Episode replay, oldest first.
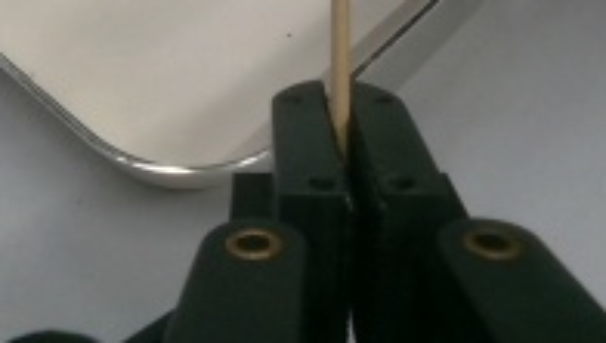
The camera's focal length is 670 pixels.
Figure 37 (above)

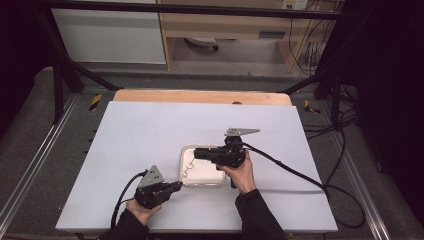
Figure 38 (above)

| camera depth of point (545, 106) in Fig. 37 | 19.3 centimeters |
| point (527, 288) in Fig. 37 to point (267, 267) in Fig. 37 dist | 2.5 centimeters |
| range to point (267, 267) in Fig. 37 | 6.9 centimeters |
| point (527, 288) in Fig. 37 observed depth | 6.6 centimeters |
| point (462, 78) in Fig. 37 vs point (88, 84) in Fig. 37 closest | point (88, 84) in Fig. 37 |
